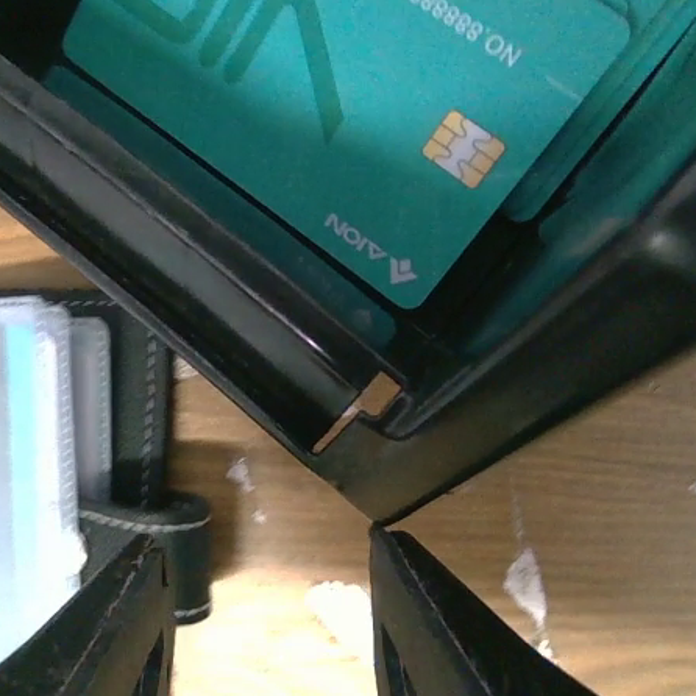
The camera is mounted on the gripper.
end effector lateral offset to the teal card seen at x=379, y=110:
0.016 meters to the right
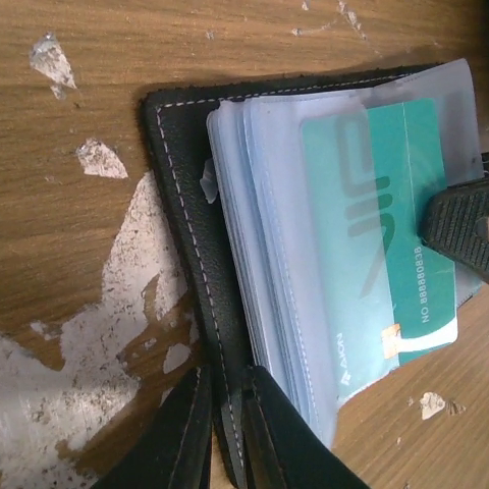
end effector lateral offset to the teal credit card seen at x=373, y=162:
0.044 meters to the right
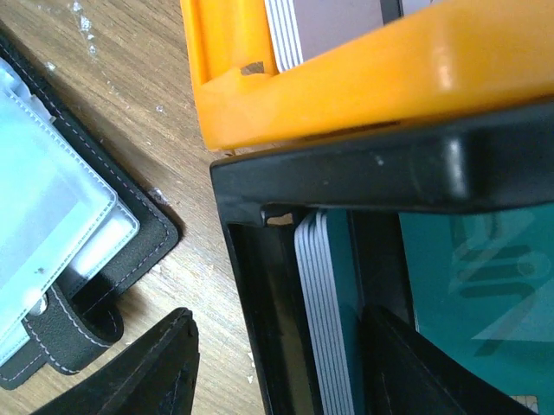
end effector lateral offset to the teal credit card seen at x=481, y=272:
0.062 meters to the right
